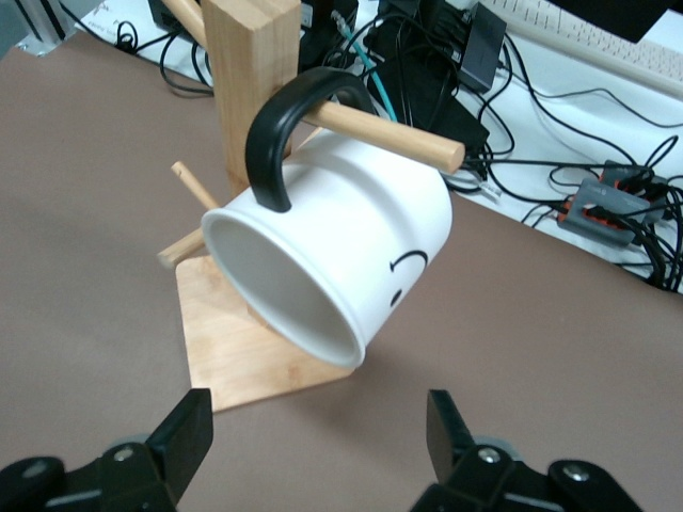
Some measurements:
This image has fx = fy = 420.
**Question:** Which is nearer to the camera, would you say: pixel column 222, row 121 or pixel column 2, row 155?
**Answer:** Pixel column 222, row 121

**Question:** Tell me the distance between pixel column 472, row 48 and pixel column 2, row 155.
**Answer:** 653 mm

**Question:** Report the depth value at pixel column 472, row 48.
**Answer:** 642 mm

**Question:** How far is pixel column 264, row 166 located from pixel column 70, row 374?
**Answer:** 360 mm

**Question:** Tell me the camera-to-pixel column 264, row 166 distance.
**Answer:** 146 mm

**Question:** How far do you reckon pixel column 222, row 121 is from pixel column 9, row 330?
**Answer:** 363 mm

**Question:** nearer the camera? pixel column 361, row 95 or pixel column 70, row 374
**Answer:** Pixel column 361, row 95

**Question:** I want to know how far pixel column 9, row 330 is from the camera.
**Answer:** 394 mm

